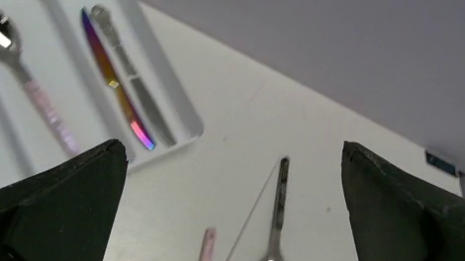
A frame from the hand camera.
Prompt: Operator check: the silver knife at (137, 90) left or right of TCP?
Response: Left, no doubt.

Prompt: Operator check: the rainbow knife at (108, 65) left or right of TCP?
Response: Left, no doubt.

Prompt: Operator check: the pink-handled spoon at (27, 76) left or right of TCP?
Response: Left, no doubt.

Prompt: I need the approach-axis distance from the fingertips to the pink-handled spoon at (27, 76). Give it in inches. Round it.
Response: Around 9 in forward.

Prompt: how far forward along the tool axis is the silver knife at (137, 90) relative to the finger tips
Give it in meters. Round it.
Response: Something like 0.26 m.

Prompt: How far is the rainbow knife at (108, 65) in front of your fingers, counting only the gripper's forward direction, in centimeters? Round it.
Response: 28 cm from the fingertips.

